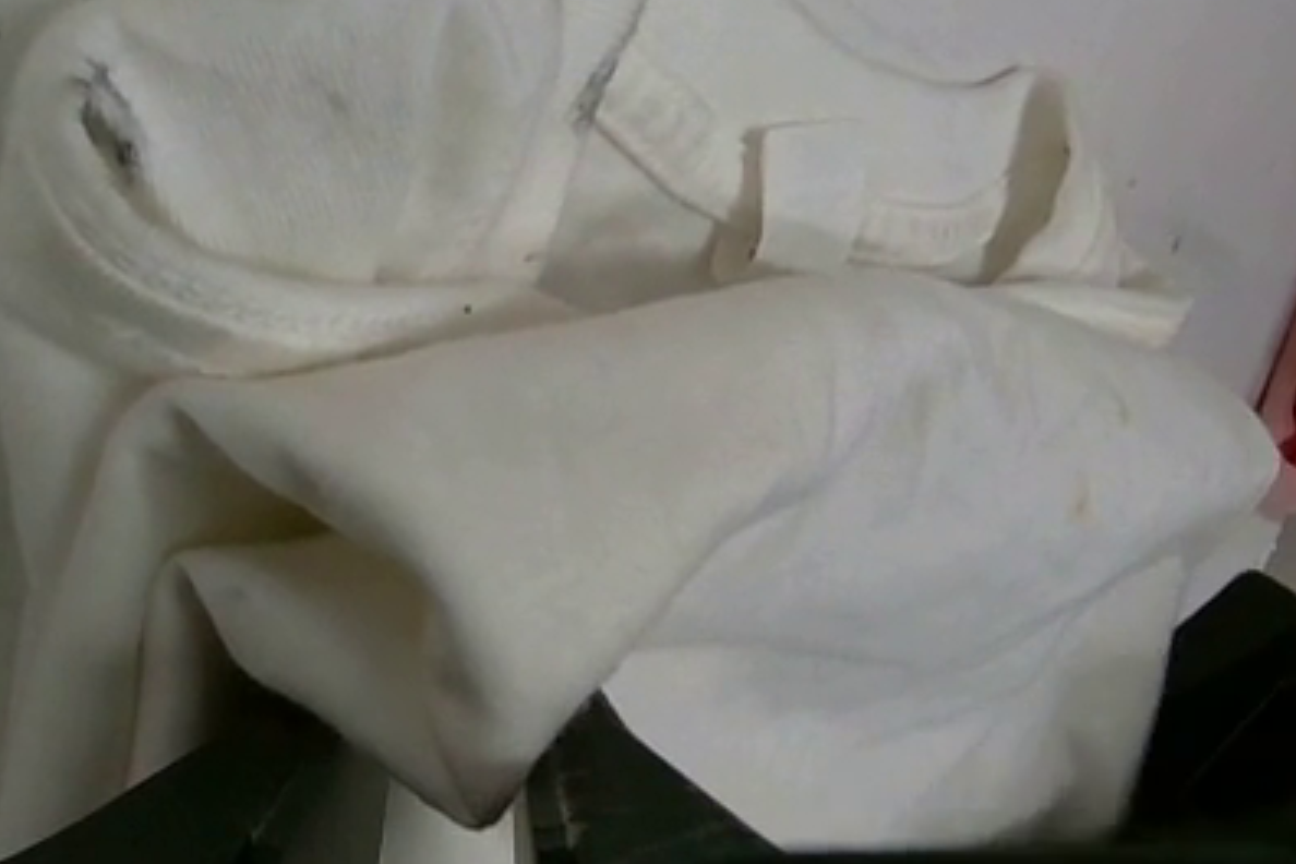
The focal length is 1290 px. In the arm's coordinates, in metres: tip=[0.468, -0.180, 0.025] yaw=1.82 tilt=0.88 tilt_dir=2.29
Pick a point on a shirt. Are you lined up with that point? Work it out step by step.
Shirt: at (780, 531)
Going straight down, the gripper lands at: (352, 601)
Gap right in the picture ≈ 0.050 m
Gap up in the picture ≈ 0.001 m
Picture right, in the arm's axes = (cos(yaw), sin(yaw)) = (cos(1.82), sin(1.82)) = (-0.247, 0.969)
Picture up, in the arm's axes = (-sin(yaw), cos(yaw)) = (-0.969, -0.247)
Move = gap right × picture right + gap up × picture up = 0.050 × (-0.247, 0.969) + 0.001 × (-0.969, -0.247) = (-0.013, 0.048) m
Target = tip + move = (0.468, -0.180) + (-0.013, 0.048) = (0.455, -0.132) m
Length of the move = √((-0.013)² + 0.048²) = 0.050 m
Lined up (within 0.02 m)? 0.050 ≥ 0.02, so no
